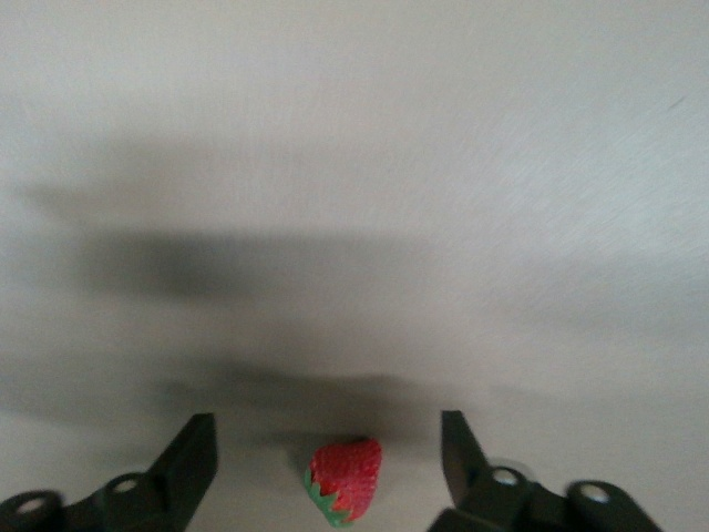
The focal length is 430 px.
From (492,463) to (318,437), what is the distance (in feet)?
0.258

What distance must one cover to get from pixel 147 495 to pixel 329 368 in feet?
0.330

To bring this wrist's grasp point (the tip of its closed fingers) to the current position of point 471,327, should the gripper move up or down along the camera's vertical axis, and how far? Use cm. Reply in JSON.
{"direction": "up", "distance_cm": 3.4}

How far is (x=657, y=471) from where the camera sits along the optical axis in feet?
0.592

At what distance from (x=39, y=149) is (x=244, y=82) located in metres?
0.108

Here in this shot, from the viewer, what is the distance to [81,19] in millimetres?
199

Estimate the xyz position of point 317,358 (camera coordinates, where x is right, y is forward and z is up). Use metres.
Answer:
(-0.018, 0.195, -0.041)

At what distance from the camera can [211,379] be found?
0.673ft

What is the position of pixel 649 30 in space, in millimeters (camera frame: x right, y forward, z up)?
(115, 167, 93)

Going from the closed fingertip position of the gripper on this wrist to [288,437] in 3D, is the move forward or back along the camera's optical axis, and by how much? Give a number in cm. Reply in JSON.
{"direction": "forward", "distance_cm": 3.8}

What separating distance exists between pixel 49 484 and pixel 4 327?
8.6 centimetres

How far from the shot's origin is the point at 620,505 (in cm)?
9.4

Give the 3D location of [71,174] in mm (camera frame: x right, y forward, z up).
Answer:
(-138, 205, 45)

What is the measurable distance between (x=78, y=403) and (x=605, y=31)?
0.294 m

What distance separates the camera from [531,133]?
177 millimetres

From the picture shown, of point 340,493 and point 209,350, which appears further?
point 209,350

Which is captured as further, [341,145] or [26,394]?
[26,394]

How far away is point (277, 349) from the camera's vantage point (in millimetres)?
198

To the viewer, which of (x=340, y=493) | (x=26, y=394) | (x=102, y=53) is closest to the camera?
(x=340, y=493)

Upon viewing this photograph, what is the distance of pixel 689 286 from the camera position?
0.173 metres

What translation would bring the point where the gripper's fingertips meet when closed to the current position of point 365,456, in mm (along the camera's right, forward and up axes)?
(14, 19, -21)

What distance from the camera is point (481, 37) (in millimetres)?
177

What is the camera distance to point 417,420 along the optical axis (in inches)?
7.55

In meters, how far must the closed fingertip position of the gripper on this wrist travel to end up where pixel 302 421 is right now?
0.041

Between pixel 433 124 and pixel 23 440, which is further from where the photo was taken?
pixel 23 440

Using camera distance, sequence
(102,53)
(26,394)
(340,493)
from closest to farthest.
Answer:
1. (340,493)
2. (102,53)
3. (26,394)

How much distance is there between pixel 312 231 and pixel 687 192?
0.508 feet
